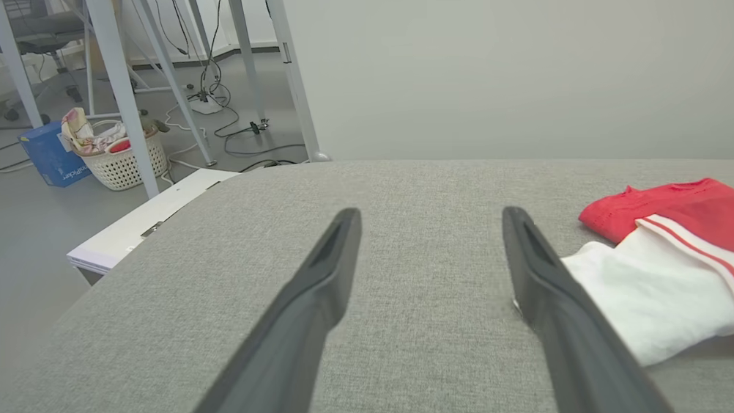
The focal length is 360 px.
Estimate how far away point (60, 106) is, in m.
1.95
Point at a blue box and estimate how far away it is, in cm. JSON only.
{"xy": [50, 155], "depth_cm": 116.7}
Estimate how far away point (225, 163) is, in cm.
130.0
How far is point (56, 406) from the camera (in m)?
0.20
